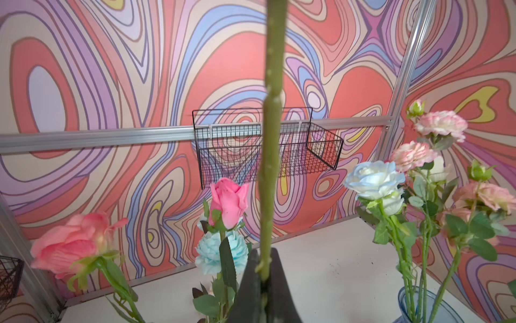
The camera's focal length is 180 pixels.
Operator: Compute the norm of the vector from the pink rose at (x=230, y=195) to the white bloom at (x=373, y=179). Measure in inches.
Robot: 8.9
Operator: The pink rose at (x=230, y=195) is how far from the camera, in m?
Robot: 0.215
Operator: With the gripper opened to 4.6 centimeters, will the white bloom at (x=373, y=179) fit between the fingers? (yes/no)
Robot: No
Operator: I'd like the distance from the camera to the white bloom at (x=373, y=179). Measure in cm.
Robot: 28.5
